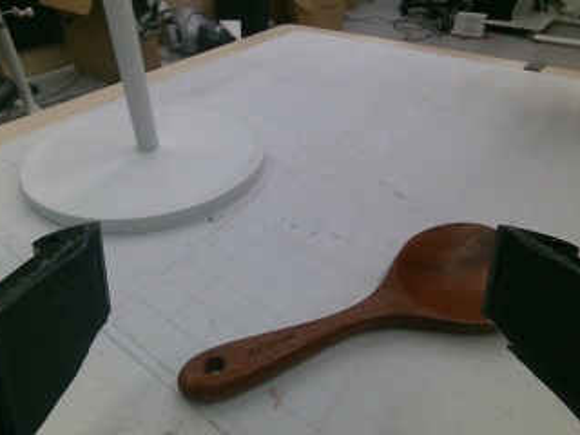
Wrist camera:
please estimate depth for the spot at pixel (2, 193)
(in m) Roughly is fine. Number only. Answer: 0.30
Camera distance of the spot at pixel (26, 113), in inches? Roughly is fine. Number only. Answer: 66
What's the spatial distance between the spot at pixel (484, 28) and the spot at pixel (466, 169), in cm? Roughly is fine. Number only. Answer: 319
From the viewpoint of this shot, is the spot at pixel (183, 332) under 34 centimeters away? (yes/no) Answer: Yes
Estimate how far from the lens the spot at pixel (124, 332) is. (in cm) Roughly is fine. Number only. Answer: 20
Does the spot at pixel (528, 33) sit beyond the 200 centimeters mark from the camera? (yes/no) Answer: Yes
